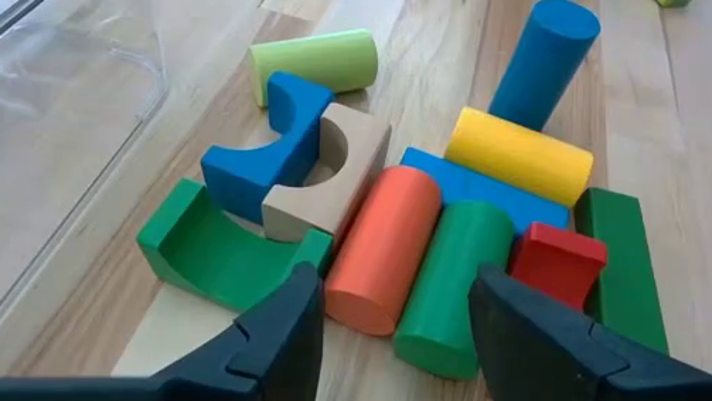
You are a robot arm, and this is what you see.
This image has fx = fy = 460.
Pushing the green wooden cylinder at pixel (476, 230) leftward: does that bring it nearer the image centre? Yes
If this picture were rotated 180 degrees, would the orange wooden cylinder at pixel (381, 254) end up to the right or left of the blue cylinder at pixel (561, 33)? Right
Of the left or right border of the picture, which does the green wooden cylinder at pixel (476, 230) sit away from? Left
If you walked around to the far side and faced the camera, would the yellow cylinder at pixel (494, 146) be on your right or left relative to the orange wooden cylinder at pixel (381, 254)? Left
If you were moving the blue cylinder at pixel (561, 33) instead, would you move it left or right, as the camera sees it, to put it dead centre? Left
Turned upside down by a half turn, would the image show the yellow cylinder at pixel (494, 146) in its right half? No
